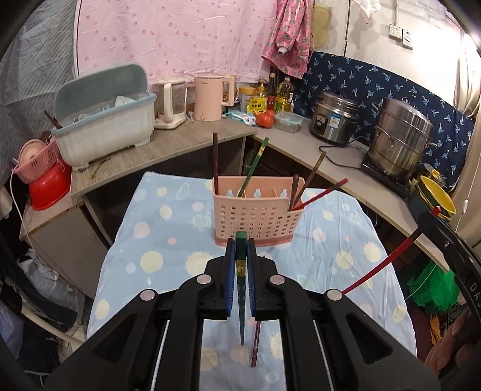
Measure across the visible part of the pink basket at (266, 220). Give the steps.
Physical span ≈ 17.9 cm
Edge pixels: (214, 211), (302, 211)
Apparent span = 302 - 214 = 88 px
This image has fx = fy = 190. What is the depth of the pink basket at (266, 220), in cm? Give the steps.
Depth = focal length × physical span / apparent span = 190 × 17.9 / 88 = 38.6 cm
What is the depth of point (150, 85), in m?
0.67
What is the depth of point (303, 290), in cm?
6.9
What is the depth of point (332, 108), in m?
0.78
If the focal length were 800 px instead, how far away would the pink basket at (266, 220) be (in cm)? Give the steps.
Depth = focal length × physical span / apparent span = 800 × 17.9 / 88 = 162.7 cm
